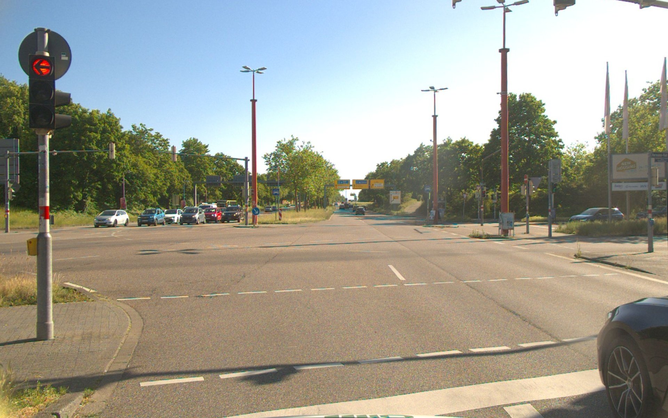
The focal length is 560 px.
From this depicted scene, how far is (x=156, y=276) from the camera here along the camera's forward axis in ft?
41.8

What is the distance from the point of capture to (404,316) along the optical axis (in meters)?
8.18

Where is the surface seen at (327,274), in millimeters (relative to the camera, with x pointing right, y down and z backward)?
(-282, 1539, -13227)

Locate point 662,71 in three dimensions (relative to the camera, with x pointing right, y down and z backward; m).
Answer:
(19.68, -7.80, -34.26)

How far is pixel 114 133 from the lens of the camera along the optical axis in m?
65.1

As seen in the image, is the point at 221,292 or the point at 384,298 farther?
the point at 221,292

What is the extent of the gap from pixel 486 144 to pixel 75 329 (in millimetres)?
65073

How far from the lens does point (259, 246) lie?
2200 cm

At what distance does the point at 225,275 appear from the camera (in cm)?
1283

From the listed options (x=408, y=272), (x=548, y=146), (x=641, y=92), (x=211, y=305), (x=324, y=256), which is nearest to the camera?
(x=211, y=305)

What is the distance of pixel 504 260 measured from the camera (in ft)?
55.6

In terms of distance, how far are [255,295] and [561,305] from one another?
527 centimetres

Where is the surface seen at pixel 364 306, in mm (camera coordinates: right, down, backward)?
(412, 1547, -9088)

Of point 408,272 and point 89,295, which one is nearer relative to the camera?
point 89,295

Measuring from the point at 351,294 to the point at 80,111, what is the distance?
62.5 meters

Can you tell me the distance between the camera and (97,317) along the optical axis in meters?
8.08

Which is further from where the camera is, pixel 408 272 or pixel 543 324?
pixel 408 272

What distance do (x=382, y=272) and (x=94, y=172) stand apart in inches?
2513

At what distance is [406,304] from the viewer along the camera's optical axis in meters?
9.23

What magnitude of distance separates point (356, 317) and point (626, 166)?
32.1m

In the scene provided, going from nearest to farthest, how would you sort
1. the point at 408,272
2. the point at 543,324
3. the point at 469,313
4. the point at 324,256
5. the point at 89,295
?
the point at 543,324 < the point at 469,313 < the point at 89,295 < the point at 408,272 < the point at 324,256

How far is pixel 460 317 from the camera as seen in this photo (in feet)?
27.2

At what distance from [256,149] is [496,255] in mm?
32416
